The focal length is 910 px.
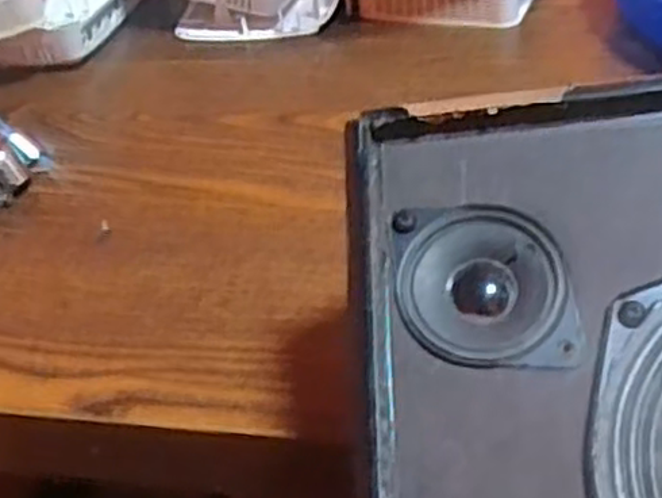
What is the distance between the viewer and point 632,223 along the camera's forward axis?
274 mm

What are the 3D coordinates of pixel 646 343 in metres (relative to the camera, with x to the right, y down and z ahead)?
(0.090, 0.027, 0.259)

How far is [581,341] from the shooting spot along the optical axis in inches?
10.33

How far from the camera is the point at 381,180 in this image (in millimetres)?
293

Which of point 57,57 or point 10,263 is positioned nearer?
point 10,263

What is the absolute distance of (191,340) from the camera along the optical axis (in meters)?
0.397

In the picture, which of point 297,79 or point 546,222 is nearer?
point 546,222

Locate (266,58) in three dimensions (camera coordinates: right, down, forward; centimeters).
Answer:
(-4.2, -12.6, 59.9)

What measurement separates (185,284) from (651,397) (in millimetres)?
234

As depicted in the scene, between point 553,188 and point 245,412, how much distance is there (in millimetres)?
157

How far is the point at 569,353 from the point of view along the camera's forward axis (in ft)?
0.860

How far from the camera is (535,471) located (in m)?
0.252

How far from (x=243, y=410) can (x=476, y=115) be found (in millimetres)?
153

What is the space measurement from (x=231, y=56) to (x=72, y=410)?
31.1 centimetres

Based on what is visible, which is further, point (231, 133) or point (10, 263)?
point (231, 133)

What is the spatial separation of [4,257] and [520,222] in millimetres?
281

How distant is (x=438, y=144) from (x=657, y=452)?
115 mm

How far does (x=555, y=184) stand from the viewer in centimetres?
28.3

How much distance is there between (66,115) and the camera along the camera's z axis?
1.820 ft

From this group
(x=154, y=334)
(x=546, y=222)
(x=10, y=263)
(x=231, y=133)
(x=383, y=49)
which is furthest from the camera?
(x=383, y=49)

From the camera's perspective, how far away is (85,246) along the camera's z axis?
45.5 centimetres

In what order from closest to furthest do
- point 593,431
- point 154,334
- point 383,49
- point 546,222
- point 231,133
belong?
point 593,431 < point 546,222 < point 154,334 < point 231,133 < point 383,49

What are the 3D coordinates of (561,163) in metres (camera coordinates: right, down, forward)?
(0.073, -0.027, 0.286)
